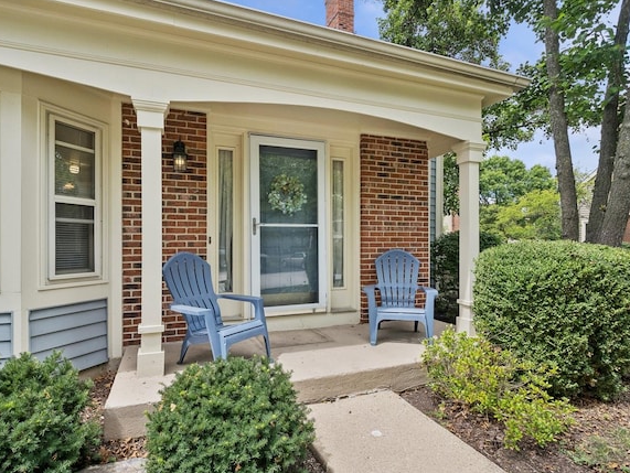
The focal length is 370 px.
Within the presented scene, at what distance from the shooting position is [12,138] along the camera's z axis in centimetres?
258

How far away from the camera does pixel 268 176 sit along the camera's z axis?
4.05 metres

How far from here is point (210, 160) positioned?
380 cm

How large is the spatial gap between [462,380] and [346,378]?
0.82m

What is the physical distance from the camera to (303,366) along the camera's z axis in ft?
9.59

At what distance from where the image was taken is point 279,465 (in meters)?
1.65

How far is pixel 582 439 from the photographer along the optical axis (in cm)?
249

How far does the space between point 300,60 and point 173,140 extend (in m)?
1.45

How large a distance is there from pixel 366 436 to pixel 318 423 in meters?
0.32

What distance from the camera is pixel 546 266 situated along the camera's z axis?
9.52 ft

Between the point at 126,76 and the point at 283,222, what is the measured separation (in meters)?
2.01

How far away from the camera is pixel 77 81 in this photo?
2524 mm

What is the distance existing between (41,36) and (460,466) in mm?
3695

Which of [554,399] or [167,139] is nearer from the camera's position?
[554,399]

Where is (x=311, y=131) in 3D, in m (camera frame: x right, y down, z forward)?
(-0.04, -1.17, 4.22)

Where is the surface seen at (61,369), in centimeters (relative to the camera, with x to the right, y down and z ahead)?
(-146, 77, 208)

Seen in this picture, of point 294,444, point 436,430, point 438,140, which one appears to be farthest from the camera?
point 438,140

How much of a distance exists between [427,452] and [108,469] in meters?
1.79

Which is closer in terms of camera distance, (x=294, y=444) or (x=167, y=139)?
(x=294, y=444)

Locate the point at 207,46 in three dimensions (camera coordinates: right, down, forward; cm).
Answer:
(-82, -144, 285)

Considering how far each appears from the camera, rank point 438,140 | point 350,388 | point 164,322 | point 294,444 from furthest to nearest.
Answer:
point 438,140
point 164,322
point 350,388
point 294,444

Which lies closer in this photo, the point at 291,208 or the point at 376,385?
the point at 376,385

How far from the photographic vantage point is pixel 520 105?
6634 mm
